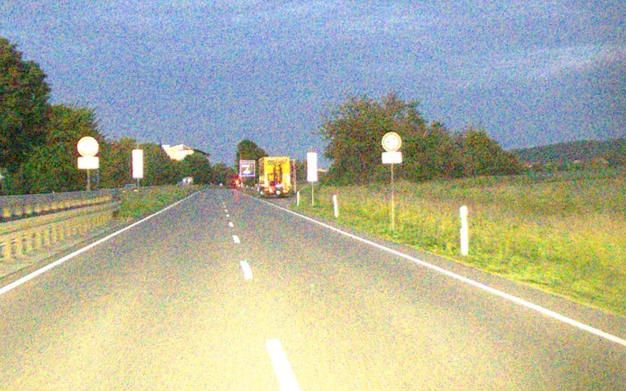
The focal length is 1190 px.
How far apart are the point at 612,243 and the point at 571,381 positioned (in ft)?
41.2

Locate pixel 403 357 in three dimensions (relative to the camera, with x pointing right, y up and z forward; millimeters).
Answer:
(804, -1368, 10617)

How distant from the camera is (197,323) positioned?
43.1ft

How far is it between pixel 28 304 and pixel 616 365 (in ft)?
25.3

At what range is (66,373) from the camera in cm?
964

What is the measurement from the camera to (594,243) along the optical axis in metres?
22.3

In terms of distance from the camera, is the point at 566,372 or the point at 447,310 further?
the point at 447,310

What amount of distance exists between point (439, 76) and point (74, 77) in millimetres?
11511

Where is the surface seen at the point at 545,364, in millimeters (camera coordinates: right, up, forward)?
(1990, -1372, 10258)

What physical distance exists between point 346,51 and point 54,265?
18595mm

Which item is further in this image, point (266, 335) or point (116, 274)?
point (116, 274)

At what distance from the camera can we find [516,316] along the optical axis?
14.1 metres

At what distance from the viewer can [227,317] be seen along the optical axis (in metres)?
13.6

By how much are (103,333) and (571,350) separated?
4.61 m

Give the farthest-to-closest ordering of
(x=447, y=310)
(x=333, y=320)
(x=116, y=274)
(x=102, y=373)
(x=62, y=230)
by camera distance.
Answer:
(x=62, y=230) > (x=116, y=274) > (x=447, y=310) > (x=333, y=320) > (x=102, y=373)

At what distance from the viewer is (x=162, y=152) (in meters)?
76.7

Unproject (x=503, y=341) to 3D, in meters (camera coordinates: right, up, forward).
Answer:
(1.88, -1.37, 11.80)

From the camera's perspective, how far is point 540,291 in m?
17.2

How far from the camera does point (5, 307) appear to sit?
14.5m

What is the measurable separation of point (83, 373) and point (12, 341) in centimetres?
225

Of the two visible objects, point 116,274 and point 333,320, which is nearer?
point 333,320

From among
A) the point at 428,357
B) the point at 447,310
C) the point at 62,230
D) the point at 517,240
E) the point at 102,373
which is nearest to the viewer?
the point at 102,373

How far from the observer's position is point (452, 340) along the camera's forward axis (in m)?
11.9
